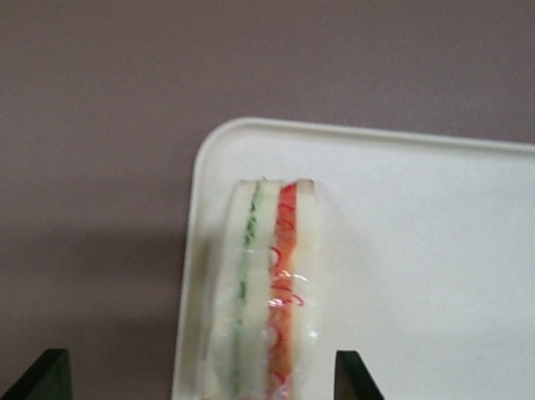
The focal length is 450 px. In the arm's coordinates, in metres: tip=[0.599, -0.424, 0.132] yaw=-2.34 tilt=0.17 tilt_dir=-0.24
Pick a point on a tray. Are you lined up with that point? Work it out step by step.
Tray: pixel (463, 261)
Going straight down, the gripper lands at: (224, 318)
Error right in the picture ~ 0.142 m
Error up in the picture ~ 0.018 m
Picture right, in the arm's axes = (cos(yaw), sin(yaw)) = (cos(-2.34), sin(-2.34)) = (-0.696, -0.718)
Picture up, in the arm's axes = (-sin(yaw), cos(yaw)) = (0.718, -0.696)
Move = error right * picture right + error up * picture up = 0.142 * (-0.696, -0.718) + 0.018 * (0.718, -0.696) = (-0.086, -0.114) m
Target = tip + move = (0.599, -0.424) + (-0.086, -0.114) = (0.513, -0.538) m
Distance to move = sqrt((-0.086)**2 + (-0.114)**2) = 0.143 m
Lined up (within 0.02 m)? 0.143 >= 0.02, so no
